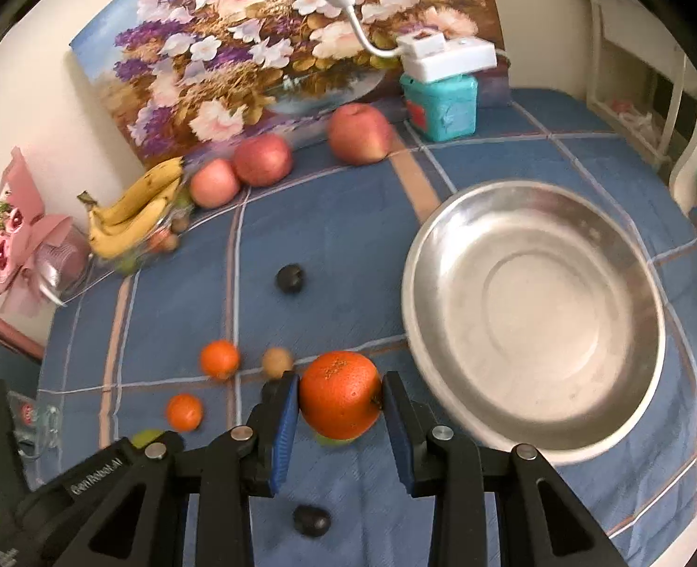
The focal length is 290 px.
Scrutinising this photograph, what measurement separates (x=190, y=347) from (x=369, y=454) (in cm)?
20.4

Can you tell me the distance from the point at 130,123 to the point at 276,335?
399mm

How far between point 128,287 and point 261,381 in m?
0.305

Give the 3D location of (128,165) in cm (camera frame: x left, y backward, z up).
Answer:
(41.2, -39.2, 23.6)

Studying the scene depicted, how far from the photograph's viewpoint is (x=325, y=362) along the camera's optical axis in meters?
0.113

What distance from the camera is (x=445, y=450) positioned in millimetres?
65

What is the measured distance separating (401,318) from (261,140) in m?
0.275

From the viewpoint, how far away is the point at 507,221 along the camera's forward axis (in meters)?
0.231

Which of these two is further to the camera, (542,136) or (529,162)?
(542,136)

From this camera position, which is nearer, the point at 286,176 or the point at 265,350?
the point at 265,350

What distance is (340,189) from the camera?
1.006 ft

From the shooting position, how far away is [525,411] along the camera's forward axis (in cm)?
15.7

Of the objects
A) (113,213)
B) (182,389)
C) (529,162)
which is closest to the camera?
(182,389)

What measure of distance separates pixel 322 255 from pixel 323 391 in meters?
0.176

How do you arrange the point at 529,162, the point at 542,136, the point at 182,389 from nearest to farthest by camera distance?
the point at 182,389
the point at 529,162
the point at 542,136

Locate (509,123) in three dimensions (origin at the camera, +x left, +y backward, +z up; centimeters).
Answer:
(-22.9, -31.5, 23.1)

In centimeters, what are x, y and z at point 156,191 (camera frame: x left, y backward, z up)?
(26.1, -31.7, 13.2)

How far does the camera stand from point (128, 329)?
0.301 meters

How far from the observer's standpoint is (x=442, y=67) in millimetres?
240

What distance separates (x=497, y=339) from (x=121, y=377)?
411mm

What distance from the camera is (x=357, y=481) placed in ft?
0.539

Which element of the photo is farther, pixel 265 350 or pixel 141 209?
pixel 141 209

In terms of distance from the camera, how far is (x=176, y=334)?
0.271 metres
